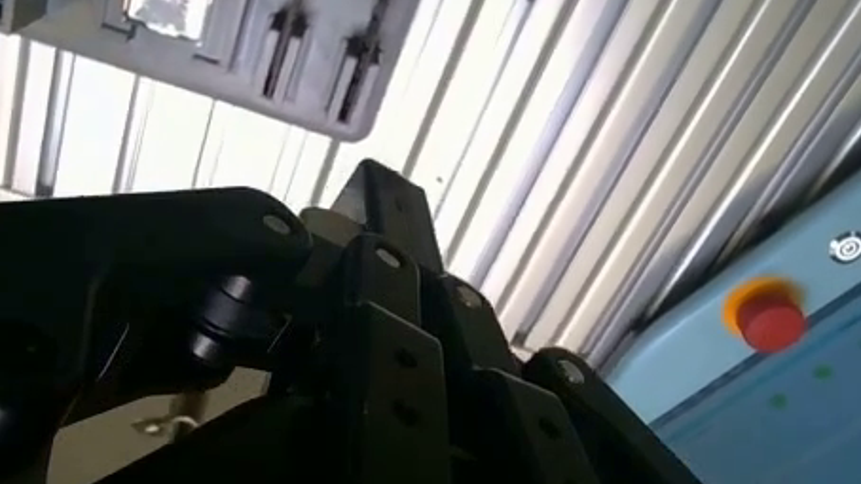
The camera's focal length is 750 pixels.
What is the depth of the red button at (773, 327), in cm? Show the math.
True size ~ 3.0 cm
Edge pixels: (757, 294), (784, 348)
Apparent size = sqrt((784 - 757)**2 + (348 - 294)**2) = 60 px
Depth = focal length * true size / apparent size = 750 * 3.0 / 60 = 37.5 cm
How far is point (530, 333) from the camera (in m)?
0.434
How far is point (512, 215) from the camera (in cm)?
39.7
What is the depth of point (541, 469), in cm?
8.2
